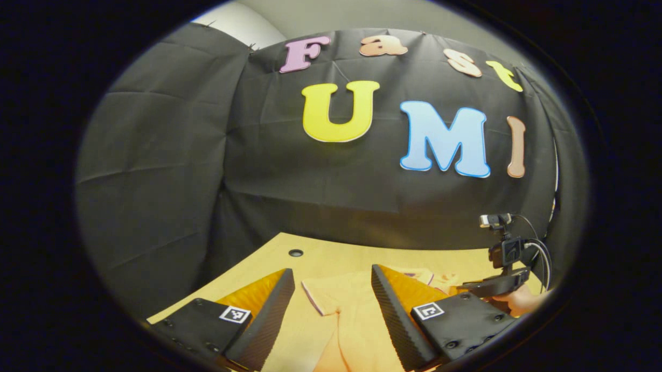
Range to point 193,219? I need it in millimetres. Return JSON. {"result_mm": 706}
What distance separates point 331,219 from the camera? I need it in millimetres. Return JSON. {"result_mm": 731}
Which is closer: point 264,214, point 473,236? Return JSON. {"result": "point 473,236"}
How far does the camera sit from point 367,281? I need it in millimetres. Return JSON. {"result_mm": 446}
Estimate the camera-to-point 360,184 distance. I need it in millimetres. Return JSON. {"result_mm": 696}
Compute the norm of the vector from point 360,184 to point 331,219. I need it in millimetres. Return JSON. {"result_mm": 213}
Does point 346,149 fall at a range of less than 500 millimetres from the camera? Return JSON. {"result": false}
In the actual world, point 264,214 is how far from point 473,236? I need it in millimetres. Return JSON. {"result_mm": 1044}
